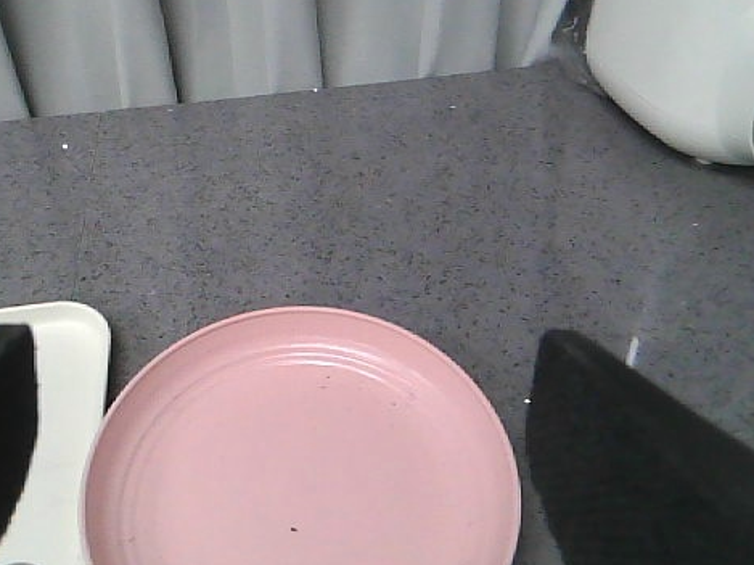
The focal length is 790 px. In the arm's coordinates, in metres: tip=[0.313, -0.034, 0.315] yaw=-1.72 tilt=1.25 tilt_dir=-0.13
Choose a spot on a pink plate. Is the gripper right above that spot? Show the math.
Pink plate: pixel (299, 451)
Where the gripper would land: below the image
Offset right in the image ≈ -0.003 m
Offset up in the image ≈ 0.150 m
Image right, in the arm's axes = (cos(yaw), sin(yaw)) = (cos(-1.72), sin(-1.72)) = (-0.149, -0.989)
Image up, in the arm's axes = (-sin(yaw), cos(yaw)) = (0.989, -0.149)
Move = offset right × image right + offset up × image up = -0.003 × (-0.149, -0.989) + 0.150 × (0.989, -0.149) = (0.149, -0.019) m
Target = tip + move = (0.313, -0.034) + (0.149, -0.019) = (0.462, -0.053) m
Length of the move = √(0.149² + (-0.019)²) = 0.150 m
Lined up (within 0.02 m)? 0.150 ≥ 0.02, so no
